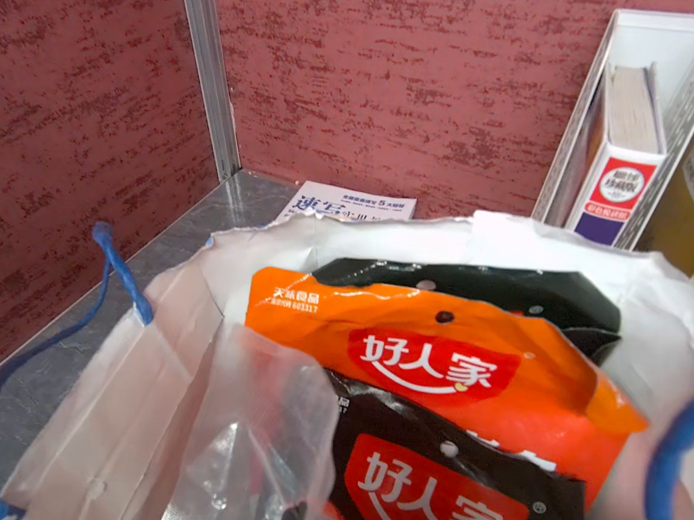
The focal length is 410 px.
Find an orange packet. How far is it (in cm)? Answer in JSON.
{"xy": [491, 368], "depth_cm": 20.4}
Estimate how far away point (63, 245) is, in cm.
56.2
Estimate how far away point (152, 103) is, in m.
0.61
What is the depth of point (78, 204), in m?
0.56
